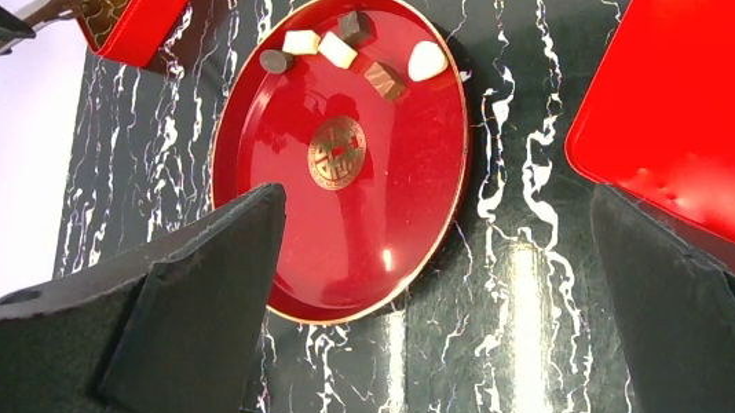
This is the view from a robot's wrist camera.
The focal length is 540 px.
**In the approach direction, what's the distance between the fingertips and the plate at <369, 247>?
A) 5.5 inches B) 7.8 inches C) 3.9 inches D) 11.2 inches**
A

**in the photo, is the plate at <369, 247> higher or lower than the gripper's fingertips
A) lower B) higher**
A

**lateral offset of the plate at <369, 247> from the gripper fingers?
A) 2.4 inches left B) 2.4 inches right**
A

